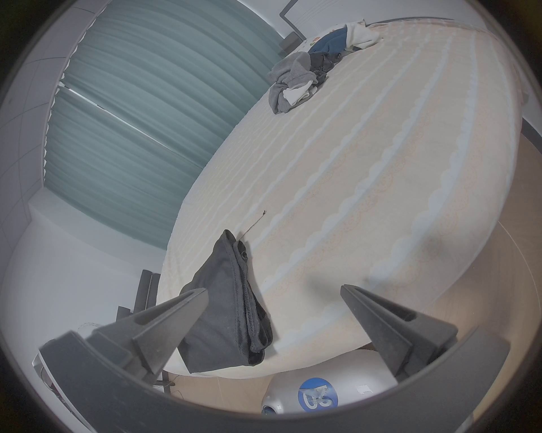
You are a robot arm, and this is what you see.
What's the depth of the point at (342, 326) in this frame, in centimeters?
10.8 cm
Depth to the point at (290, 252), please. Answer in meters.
0.187 m
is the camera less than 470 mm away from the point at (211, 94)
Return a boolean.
false
